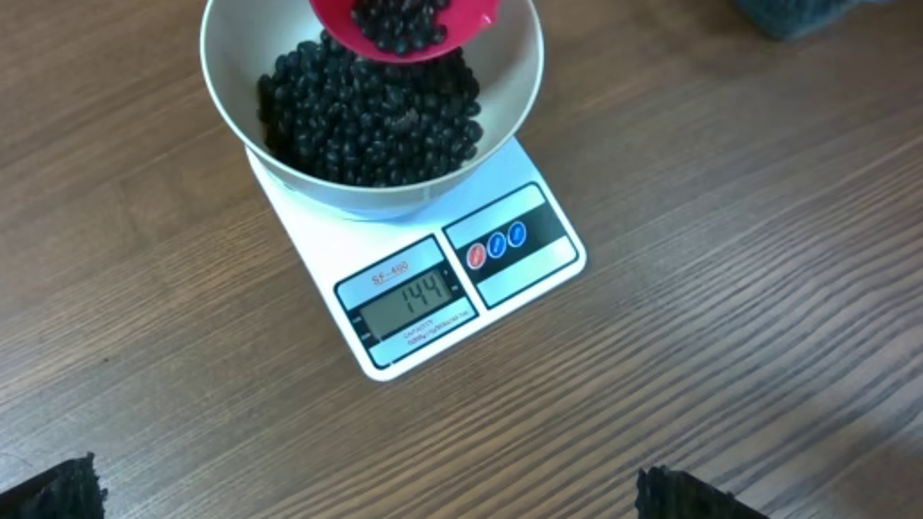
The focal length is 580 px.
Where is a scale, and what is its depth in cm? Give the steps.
Location: (428, 272)
Edge pixels: (310, 271), (525, 154)
Size in the image = sqrt((525 - 310)^2 + (271 - 154)^2) = 245 px
True size: about 14.9 cm
Distance = focal length * true size / size in the image = 580 * 14.9 / 245 = 35.3 cm
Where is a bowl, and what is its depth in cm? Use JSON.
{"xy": [262, 20], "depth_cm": 31.8}
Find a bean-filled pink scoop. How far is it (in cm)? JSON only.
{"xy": [421, 8], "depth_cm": 27.9}
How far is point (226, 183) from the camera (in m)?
0.366
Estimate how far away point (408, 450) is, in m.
0.327
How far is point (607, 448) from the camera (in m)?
0.333
